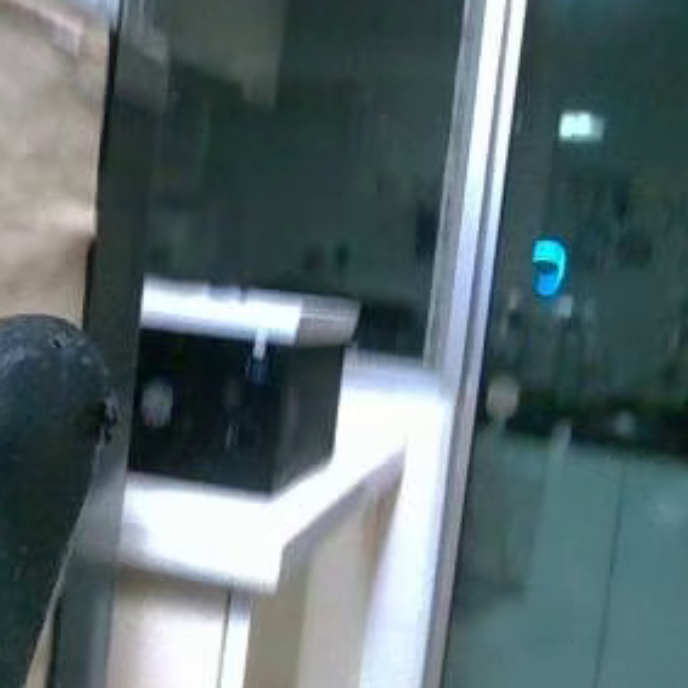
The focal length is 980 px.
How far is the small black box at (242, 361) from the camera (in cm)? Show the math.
Physical size ≈ 15.8 cm
Edges: (227, 484), (252, 289)
Size in the image = √((252 - 227)² + (484 - 289)²) = 197 px
Distance from the camera = focal length × physical size / size in the image = 980 × 15.8 / 197 = 78.6 cm
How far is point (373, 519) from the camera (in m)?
1.064
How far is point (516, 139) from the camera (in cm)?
123.4
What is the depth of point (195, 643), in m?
0.710
